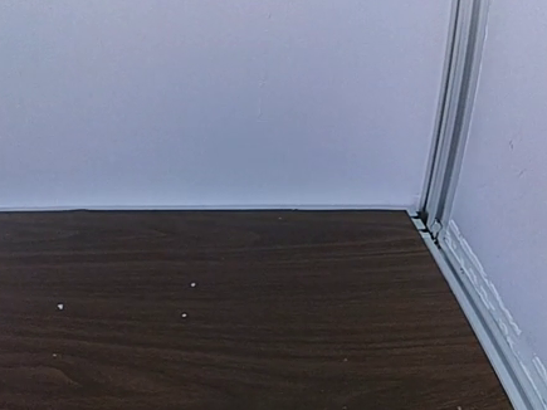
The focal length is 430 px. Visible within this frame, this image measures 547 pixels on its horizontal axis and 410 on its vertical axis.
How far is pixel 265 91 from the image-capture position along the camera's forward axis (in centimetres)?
43.1

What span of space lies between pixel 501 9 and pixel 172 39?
0.327 m

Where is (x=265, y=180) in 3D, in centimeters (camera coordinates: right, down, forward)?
(-0.8, -2.7, 47.3)

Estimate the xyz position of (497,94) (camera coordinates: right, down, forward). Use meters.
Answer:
(0.214, -0.110, 0.365)

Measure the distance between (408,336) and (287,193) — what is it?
0.765ft

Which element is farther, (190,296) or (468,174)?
(468,174)

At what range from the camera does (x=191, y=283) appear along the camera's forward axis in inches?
13.56

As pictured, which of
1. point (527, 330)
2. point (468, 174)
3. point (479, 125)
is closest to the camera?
point (527, 330)

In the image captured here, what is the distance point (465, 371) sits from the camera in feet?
0.842

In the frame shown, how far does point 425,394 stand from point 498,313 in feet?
0.529

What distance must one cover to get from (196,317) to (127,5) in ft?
1.017

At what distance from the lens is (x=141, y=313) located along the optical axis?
310 mm

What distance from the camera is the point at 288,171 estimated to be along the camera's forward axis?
469 millimetres

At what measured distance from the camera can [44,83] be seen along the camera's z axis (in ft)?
1.362

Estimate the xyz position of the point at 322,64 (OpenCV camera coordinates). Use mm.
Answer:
(48, -144, 420)

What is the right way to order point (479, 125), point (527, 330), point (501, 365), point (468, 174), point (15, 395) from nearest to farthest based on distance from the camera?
point (15, 395) < point (501, 365) < point (527, 330) < point (479, 125) < point (468, 174)

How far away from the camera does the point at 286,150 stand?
45.8 centimetres

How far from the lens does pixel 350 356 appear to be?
27.5 centimetres

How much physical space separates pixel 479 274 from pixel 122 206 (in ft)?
1.282

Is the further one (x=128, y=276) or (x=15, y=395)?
(x=128, y=276)

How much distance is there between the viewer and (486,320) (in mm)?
350

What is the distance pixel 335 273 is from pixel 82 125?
31.2cm

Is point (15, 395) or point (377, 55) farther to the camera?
point (377, 55)
